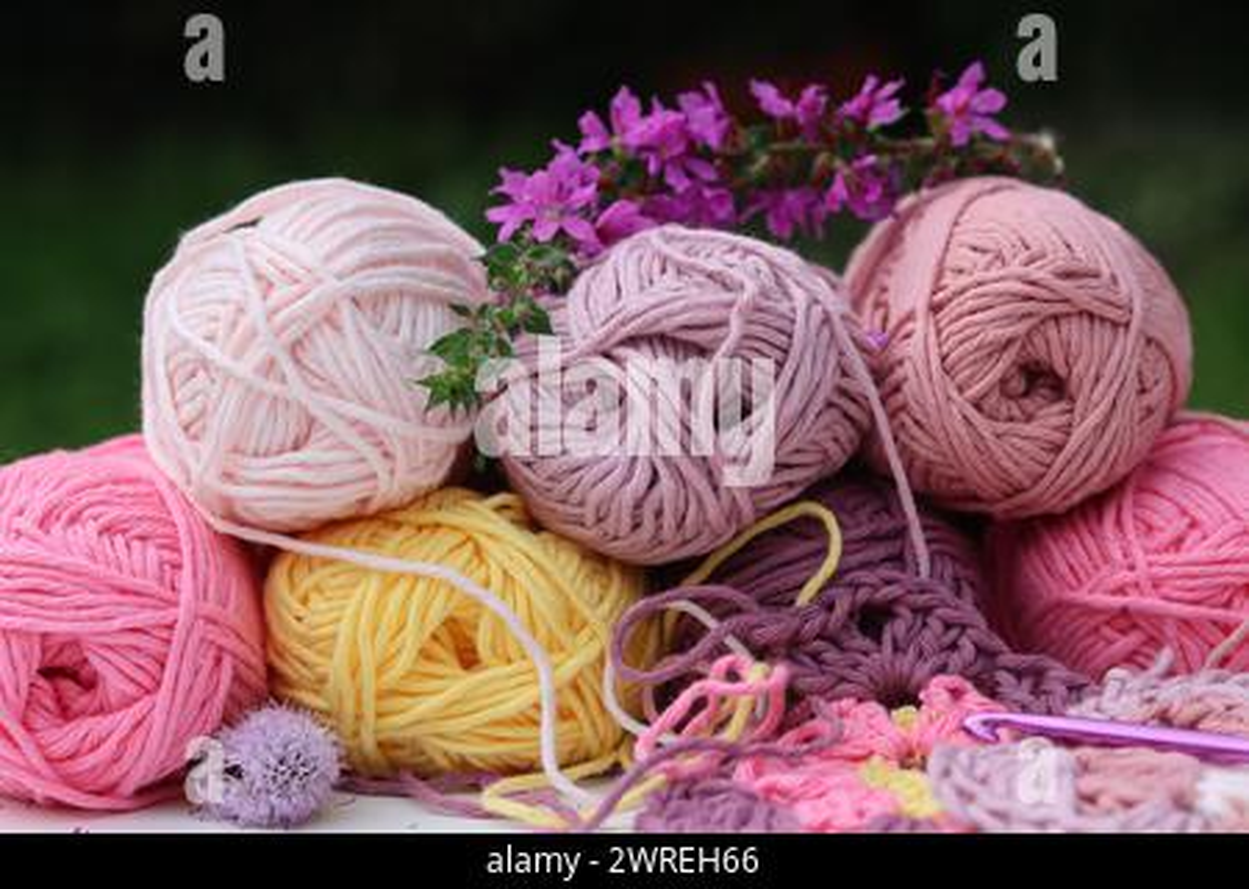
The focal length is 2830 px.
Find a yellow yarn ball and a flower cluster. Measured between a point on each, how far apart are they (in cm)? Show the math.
Yellow yarn ball: at (448, 640), depth ≈ 60.1 cm
Flower cluster: at (723, 181), depth ≈ 67.4 cm
Gap in the image plane ≈ 12.1 cm
Depth gap = 67.4 − 60.1 = 7.3 cm
Total distance = √(gap in the image plane² + depth gap²) = √(12.1² + 7.3²) = 14.1 cm
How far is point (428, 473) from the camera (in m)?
0.607
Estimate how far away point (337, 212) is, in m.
0.610
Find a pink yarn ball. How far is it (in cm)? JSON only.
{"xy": [686, 331], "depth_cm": 59.3}
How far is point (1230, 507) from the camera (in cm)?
61.7
